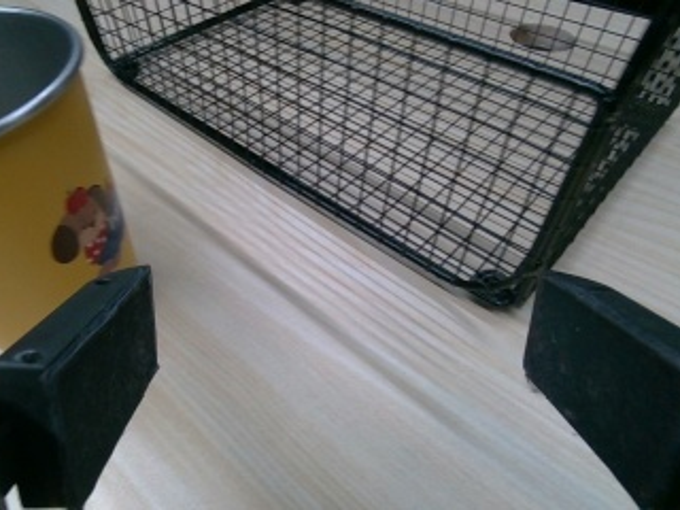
Depth estimate for the point at (498, 411), please. A rough figure will do. Write numbers in words. Eighteen centimetres
Depth estimate for the point at (625, 396), please. A rough figure will do. Write numbers in words. Seven centimetres
Depth estimate for the point at (198, 336), please. A rough figure will do. Write numbers in words. Nineteen centimetres
Depth estimate for the point at (151, 66), please. A rough figure will do. Write numbers in words. Thirty-three centimetres
Depth estimate for the point at (234, 251), please. A rough figure will do. Write numbers in words. Twenty-two centimetres
Depth estimate for the point at (52, 122), please. A rough figure will do. Write numbers in words. Eleven centimetres
Calculate the distance from the point at (52, 122) to the point at (498, 411). A rough figure will do. Write numbers in words. Eighteen centimetres
